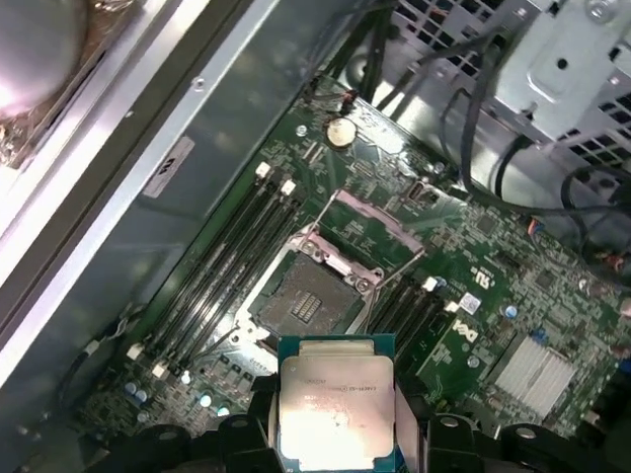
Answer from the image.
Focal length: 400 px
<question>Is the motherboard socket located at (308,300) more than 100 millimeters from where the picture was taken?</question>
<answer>yes</answer>
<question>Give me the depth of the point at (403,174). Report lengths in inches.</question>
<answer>around 11.4 inches</answer>
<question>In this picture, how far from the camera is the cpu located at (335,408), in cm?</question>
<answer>around 14.5 centimeters</answer>
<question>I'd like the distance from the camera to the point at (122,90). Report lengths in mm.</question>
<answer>around 306 millimeters</answer>
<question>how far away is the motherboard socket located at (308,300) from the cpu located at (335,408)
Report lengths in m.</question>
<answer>around 0.138 meters</answer>
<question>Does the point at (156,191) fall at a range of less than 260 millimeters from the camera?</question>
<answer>yes</answer>
